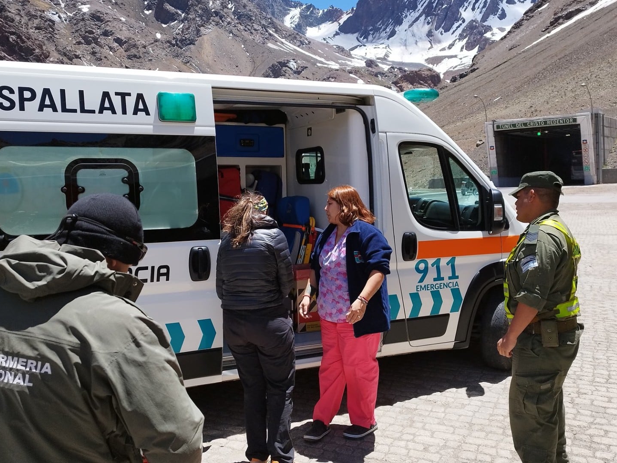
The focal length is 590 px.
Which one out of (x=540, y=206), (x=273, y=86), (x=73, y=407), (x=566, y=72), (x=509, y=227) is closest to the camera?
(x=73, y=407)

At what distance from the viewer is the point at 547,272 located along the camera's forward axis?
2.96m

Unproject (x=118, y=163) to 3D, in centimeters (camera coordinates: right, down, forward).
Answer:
(-120, -43, 367)

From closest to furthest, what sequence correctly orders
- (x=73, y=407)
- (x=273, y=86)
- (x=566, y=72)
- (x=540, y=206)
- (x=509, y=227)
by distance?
(x=73, y=407)
(x=540, y=206)
(x=273, y=86)
(x=509, y=227)
(x=566, y=72)

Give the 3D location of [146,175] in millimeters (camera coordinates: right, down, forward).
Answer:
(-1044, -361, 3770)

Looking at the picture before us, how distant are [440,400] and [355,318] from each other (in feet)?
5.14

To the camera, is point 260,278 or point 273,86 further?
point 273,86

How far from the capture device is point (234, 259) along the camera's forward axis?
138 inches

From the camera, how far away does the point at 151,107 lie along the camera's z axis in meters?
3.74

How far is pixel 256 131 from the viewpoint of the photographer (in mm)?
5831

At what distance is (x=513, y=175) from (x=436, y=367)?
50.5m

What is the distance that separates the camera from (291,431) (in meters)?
4.32

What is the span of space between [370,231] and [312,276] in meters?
0.60

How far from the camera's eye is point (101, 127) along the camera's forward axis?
360 centimetres

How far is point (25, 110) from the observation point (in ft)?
11.2

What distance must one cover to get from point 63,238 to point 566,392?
4581mm

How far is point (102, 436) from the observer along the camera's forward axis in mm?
1463

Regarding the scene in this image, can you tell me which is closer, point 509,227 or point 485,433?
point 485,433

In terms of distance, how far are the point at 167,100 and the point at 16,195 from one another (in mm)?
1090

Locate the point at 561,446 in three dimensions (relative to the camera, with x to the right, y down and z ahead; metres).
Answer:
(1.40, 1.20, 3.27)

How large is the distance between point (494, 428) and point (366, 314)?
4.42 feet

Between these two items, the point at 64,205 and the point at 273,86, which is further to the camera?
the point at 273,86

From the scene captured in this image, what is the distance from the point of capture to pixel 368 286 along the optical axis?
379cm
